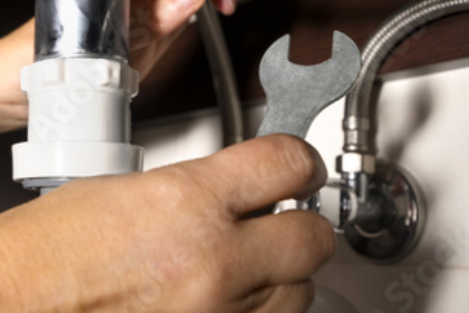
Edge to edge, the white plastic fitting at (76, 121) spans 0.060 meters.
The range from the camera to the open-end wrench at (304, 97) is 0.431 meters.
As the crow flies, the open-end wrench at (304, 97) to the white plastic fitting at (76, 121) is 0.096 meters.
